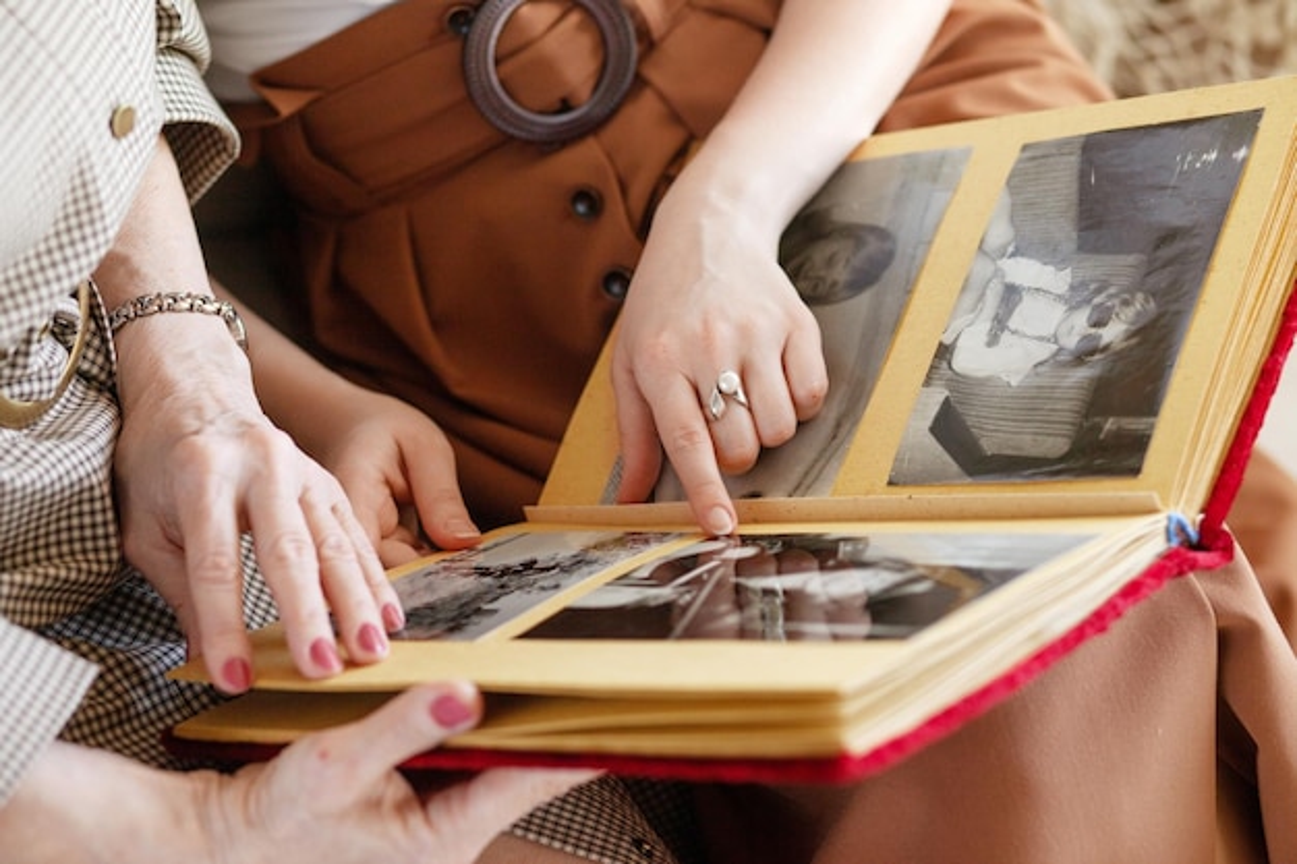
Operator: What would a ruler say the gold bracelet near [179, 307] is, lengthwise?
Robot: Roughly 0.053 m.
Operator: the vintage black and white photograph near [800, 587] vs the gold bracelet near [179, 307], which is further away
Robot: I think the gold bracelet.
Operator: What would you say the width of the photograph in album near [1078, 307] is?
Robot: Probably around 0.086 m.
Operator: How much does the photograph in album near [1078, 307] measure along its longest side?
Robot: I'd guess 0.171 m.
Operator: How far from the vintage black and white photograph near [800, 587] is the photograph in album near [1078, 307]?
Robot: About 0.184 m, straight-line.
